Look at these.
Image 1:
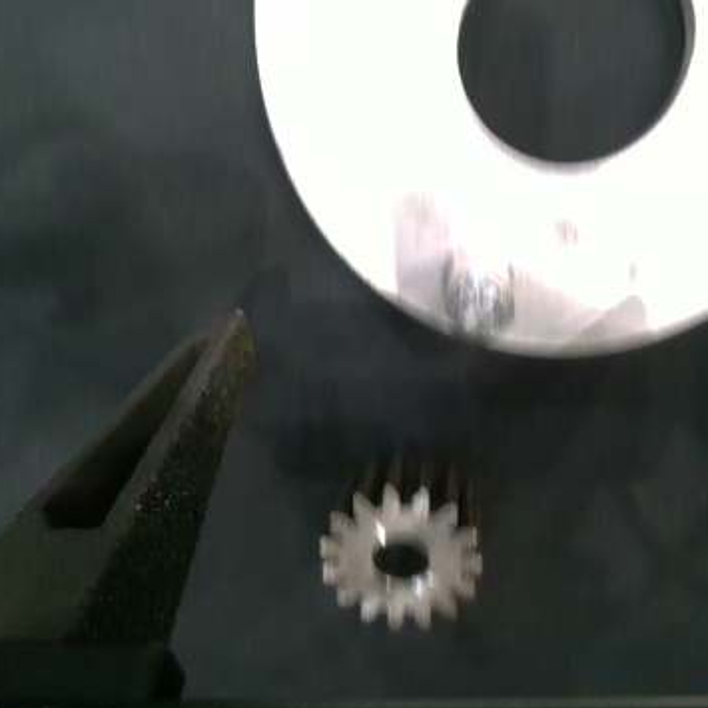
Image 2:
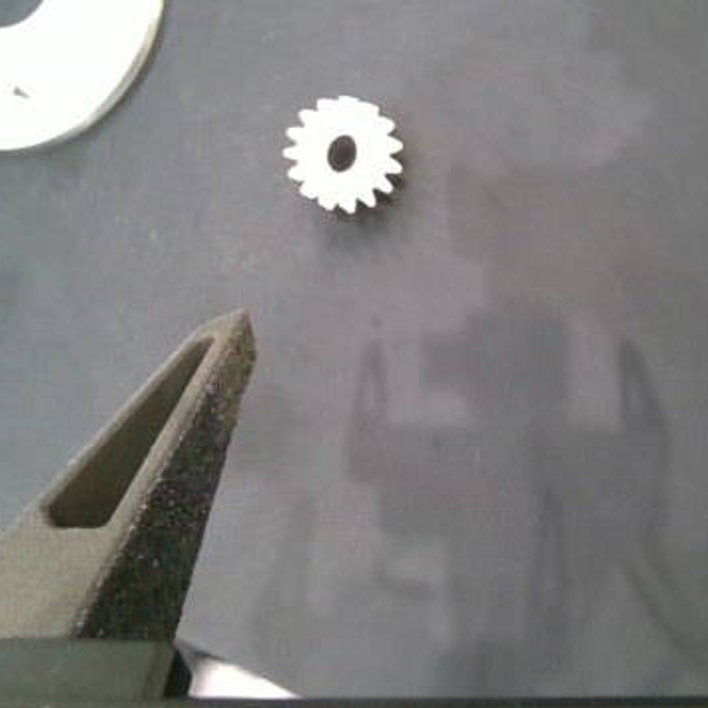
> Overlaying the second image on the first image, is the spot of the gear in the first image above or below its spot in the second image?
below
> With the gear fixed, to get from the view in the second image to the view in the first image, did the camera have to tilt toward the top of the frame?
yes
